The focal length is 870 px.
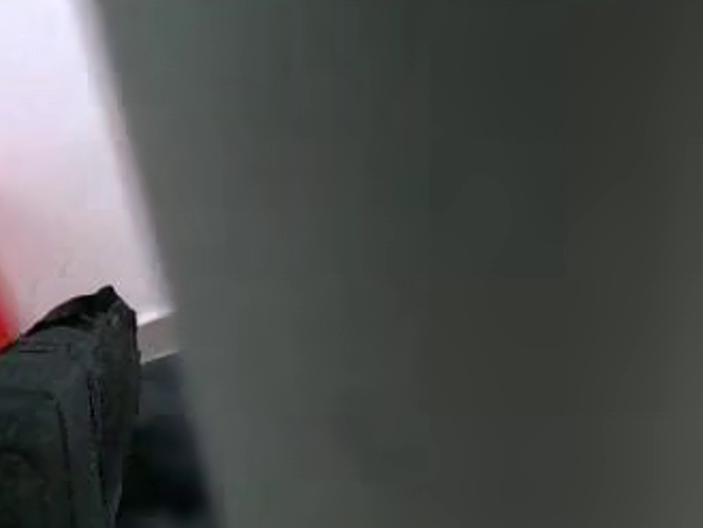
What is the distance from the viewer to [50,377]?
82 mm

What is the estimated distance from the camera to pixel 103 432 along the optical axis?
0.086 m

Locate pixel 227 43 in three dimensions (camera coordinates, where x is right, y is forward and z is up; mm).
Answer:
(-10, 69, 18)

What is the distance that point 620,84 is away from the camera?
8.6 centimetres

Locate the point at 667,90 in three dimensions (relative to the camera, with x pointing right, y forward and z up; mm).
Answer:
(31, 86, 17)

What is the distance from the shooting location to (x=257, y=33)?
68 mm

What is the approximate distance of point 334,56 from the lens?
6.6cm

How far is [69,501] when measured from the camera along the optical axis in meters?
0.073

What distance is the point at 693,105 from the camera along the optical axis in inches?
3.42

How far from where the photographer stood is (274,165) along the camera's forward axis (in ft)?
0.239

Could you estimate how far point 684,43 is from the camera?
8.4cm

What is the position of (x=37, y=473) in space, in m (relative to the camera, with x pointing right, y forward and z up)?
(-0.026, 0.071, -0.017)
